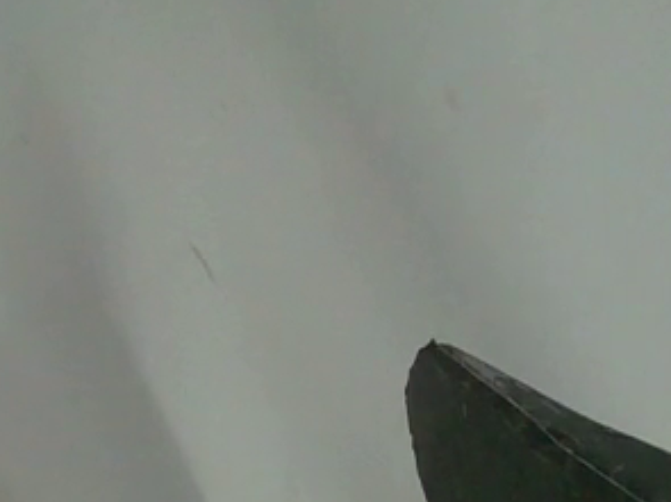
[request] Pixel x=183, y=253 is how far from the camera, in centimetres?
[reply] 49.5 cm.
[request] Depth estimate for pixel x=71, y=500, please. (in centimetres)
[reply] 48.1 cm.
[request] distance from camera to pixel x=194, y=273, in centimetres?
[reply] 48.9 cm.
